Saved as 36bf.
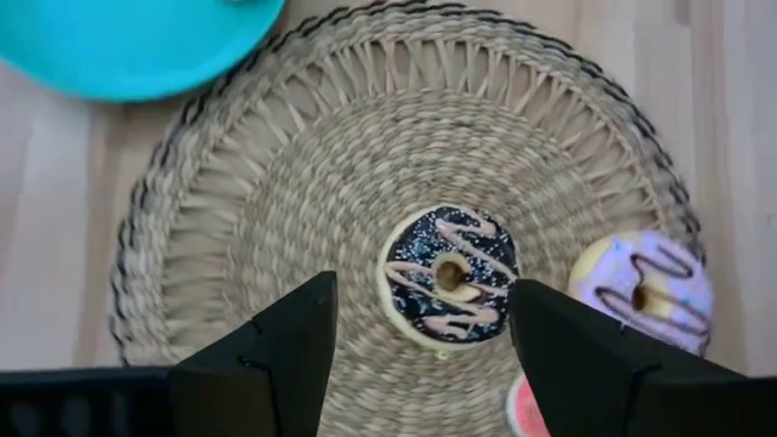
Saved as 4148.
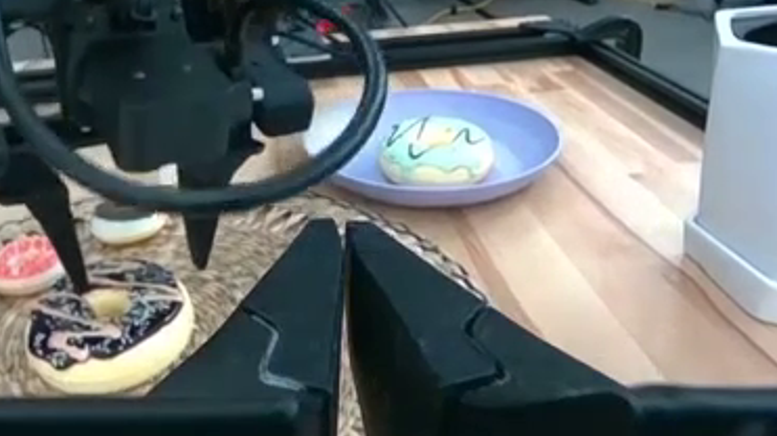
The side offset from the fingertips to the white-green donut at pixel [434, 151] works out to 9.3 cm to the right.
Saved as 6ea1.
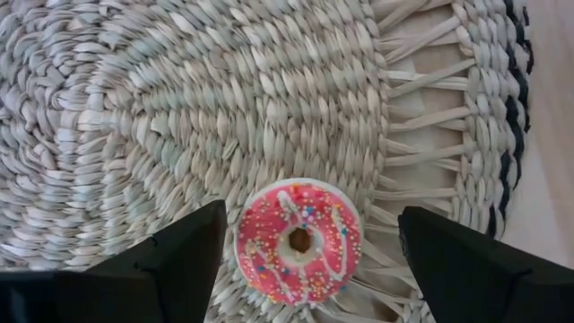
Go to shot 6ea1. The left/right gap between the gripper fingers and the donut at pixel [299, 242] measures 0.7 cm to the left.
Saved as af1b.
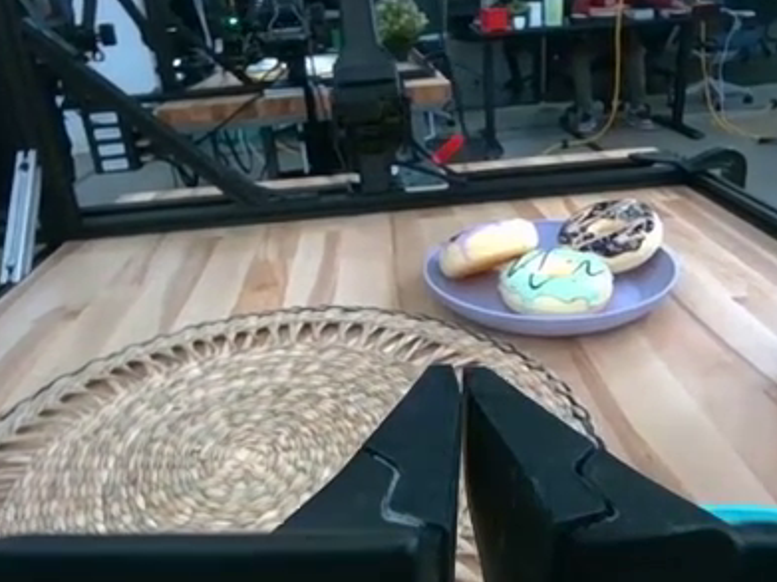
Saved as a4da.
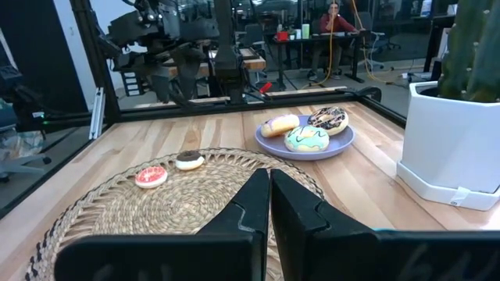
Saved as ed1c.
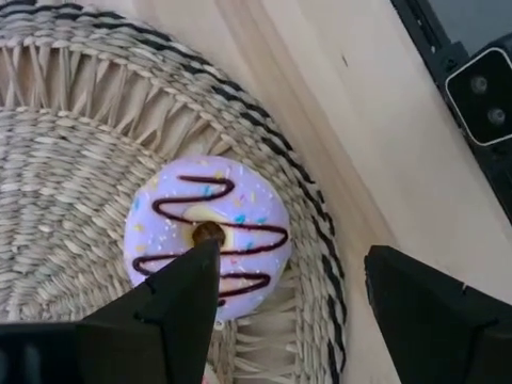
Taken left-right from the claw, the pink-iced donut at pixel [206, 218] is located 3.8 cm to the left.
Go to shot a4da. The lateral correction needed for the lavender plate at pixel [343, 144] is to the right.
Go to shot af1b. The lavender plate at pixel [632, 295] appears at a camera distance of 48.8 cm.
